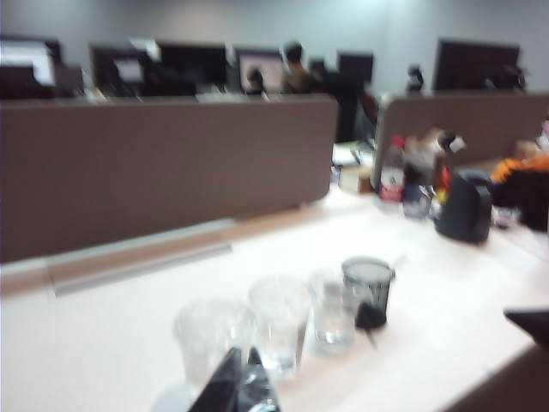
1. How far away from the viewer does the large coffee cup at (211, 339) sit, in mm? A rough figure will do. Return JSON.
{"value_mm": 418}
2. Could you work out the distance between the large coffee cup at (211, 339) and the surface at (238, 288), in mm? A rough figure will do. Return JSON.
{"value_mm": 359}
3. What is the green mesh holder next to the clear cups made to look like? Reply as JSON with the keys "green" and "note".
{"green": false, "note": "The mesh holder next to the clear cups is dark grey or black, not green."}
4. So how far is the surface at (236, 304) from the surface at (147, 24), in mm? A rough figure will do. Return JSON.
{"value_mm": 4647}
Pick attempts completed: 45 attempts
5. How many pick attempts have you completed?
I have completed 45 pick attempts.
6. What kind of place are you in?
I'm in an open office with desks and partitions.
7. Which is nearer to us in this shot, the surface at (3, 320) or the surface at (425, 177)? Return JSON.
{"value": "surface at (3, 320)"}
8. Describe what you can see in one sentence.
A blurry view of an office shows a pale desk with clear cups, a dark mesh holder and a bottle with a red cap, with monitors and a person beyond a low partition.
